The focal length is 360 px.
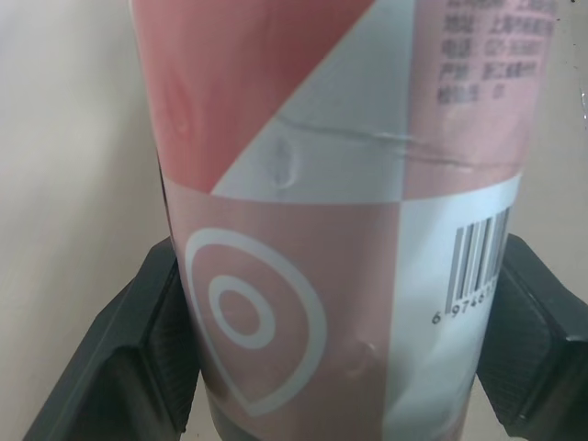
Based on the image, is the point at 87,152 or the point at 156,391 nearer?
the point at 156,391

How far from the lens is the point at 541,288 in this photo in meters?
0.061

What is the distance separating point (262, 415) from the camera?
60 millimetres

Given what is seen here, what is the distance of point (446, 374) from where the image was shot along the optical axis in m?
0.059

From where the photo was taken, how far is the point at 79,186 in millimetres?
140

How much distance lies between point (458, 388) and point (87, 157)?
0.149 m

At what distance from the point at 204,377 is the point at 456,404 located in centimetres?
4.7

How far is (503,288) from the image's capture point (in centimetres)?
6.5

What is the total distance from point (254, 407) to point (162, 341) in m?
0.019

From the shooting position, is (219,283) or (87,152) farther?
(87,152)

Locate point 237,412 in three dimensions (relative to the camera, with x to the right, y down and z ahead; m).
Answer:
(-0.010, 0.035, 0.063)

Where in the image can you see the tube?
(339,184)

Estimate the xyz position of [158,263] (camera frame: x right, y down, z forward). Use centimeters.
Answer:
(-2.6, 0.9, 6.8)

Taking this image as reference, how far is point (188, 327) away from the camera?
6.8cm

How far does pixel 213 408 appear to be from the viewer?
7.1cm

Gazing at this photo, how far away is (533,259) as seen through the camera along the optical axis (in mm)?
67

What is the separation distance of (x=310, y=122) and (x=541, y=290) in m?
0.049
